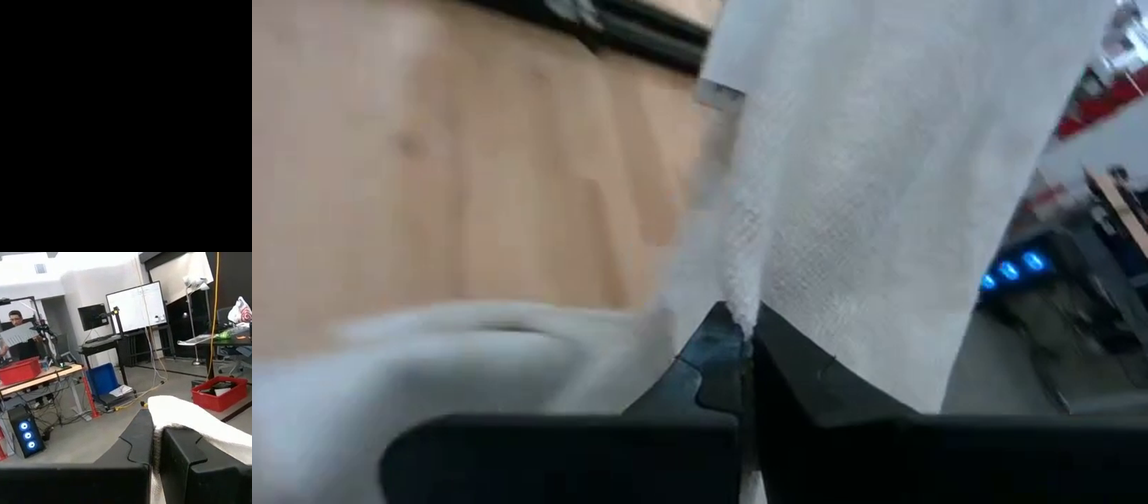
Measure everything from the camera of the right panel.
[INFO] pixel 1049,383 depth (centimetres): 308
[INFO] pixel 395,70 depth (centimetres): 32
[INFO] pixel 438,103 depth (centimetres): 32
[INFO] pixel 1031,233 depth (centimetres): 280
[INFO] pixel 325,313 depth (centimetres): 23
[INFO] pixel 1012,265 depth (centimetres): 277
